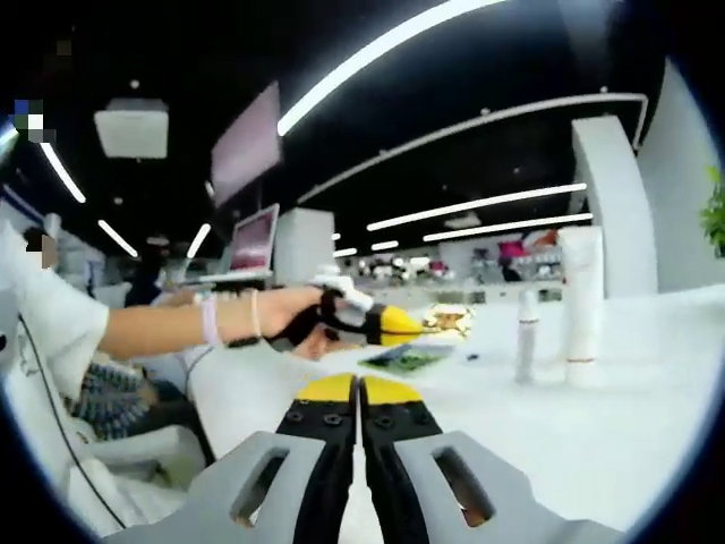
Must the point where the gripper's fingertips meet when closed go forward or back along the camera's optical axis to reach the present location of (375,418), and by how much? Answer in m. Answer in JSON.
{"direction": "back", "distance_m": 0.059}

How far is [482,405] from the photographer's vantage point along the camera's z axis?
0.688ft

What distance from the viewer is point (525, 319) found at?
0.239m

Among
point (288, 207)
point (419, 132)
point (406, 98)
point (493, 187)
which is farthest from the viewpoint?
point (288, 207)

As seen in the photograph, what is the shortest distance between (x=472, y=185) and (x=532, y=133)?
175.4 cm

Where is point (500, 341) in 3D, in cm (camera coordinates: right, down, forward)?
(29.5, 14.8, 43.1)

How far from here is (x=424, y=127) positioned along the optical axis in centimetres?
255.5

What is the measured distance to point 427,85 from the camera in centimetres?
185.7

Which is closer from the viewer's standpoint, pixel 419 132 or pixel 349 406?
pixel 349 406

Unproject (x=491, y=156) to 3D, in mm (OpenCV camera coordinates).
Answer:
(1983, -1739, 2961)

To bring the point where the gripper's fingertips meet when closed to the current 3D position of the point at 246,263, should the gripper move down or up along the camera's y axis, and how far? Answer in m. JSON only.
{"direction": "up", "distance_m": 0.086}

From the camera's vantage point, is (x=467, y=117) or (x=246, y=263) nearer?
(x=246, y=263)

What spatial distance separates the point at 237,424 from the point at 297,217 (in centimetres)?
464.9

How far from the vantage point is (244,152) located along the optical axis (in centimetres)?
78.2

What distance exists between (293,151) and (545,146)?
146.57 inches

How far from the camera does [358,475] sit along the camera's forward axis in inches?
5.13

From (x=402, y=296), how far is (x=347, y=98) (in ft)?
8.025

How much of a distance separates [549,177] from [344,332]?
15.553 feet

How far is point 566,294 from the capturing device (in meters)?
0.250

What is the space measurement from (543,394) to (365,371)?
267mm

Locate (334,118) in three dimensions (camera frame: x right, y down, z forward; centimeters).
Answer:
(-31.0, -185.4, 248.1)

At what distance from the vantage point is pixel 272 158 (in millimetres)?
677

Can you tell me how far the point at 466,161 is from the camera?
320.0 centimetres

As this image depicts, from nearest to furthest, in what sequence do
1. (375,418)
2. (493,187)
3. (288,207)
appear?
(375,418), (493,187), (288,207)

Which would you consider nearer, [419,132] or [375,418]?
[375,418]

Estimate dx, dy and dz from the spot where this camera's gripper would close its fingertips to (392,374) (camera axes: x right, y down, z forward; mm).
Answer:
(37, 101, 211)

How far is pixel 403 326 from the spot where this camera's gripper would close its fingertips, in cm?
15.0
